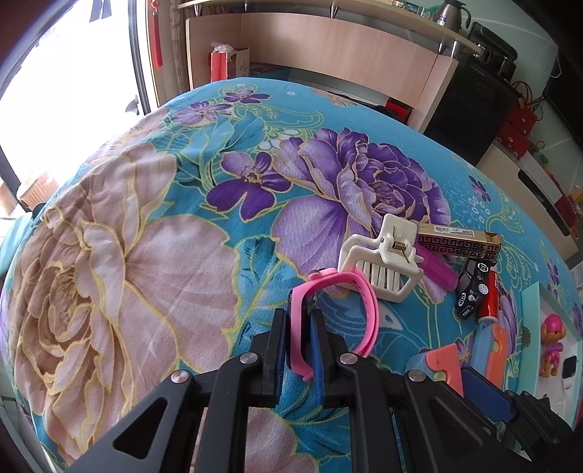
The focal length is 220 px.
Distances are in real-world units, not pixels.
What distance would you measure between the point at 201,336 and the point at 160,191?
4.73 inches

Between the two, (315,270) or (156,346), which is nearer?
(156,346)

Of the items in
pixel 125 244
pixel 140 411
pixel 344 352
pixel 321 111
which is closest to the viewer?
pixel 140 411

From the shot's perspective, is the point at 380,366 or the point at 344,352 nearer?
the point at 344,352

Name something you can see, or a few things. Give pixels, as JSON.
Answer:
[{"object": "pink band", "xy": [349, 309]}]

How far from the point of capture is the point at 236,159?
0.582 feet

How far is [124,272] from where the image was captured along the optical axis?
0.121m

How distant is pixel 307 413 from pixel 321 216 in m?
0.135

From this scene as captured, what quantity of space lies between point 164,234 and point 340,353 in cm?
13.6

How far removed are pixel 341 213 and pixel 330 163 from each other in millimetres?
63

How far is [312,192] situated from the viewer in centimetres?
17.8

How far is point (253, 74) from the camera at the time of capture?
3.246 ft

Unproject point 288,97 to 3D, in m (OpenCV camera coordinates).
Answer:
(-0.011, -0.237, 0.271)

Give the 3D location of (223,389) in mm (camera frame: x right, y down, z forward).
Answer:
(-24, 43, 61)

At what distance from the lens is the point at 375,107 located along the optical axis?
2.458ft

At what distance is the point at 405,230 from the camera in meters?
0.118

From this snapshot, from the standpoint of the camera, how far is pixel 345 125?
0.814ft

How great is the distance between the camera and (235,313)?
0.124 m
